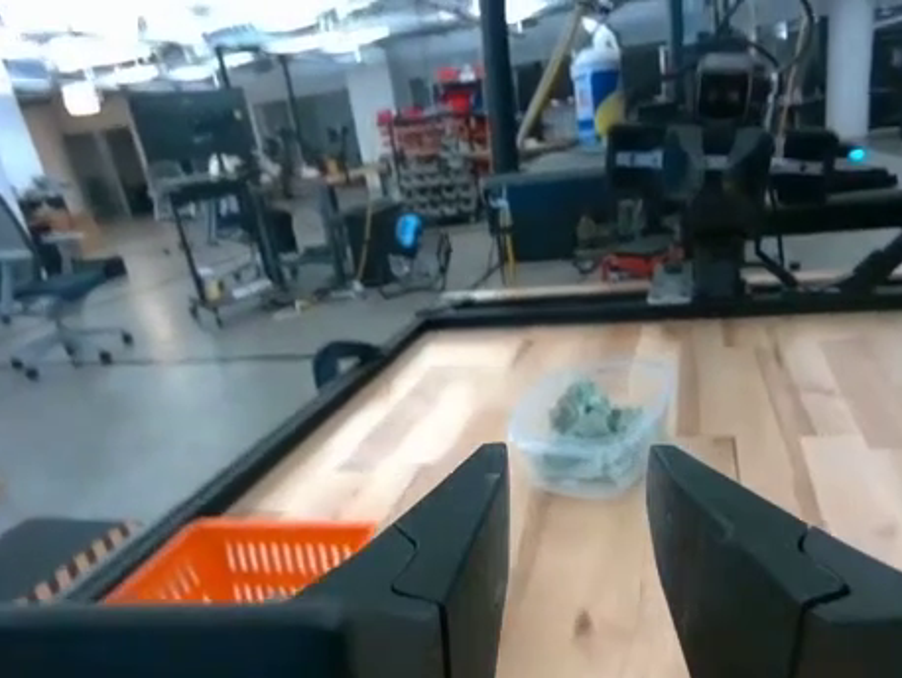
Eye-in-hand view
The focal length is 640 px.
**Does the hand have to go higher or lower in its camera image to point at the orange slotted plastic basket seen at (x=233, y=560)?
A. down
B. up**
A

**is the orange slotted plastic basket seen at (x=233, y=560) on the gripper's right side
A. No
B. Yes**
A

**What's the range from the camera to the orange slotted plastic basket seen at (x=233, y=560)?
A. 63cm
B. 30cm**
B

